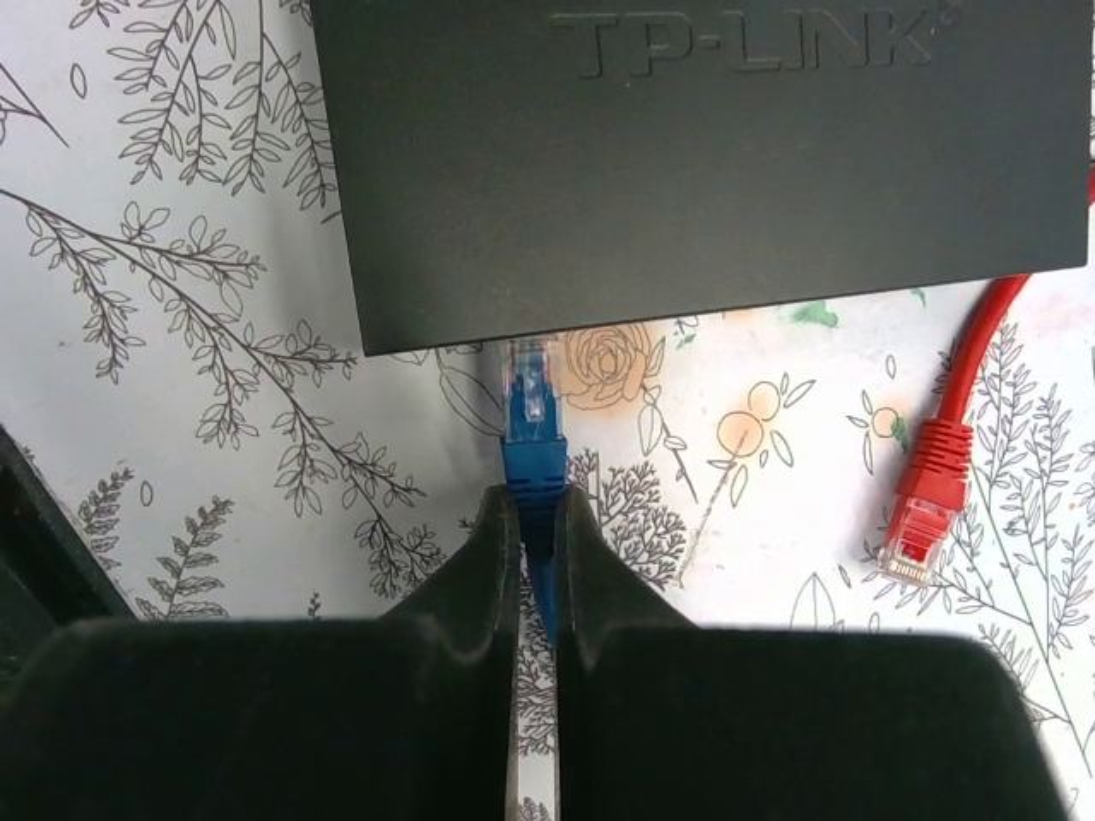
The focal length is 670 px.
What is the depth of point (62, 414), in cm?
13.2
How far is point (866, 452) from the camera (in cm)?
17.5
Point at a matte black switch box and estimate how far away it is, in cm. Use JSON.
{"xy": [556, 163], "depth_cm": 12.0}
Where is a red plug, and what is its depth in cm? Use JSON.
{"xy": [933, 483], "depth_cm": 16.8}
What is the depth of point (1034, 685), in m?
0.20
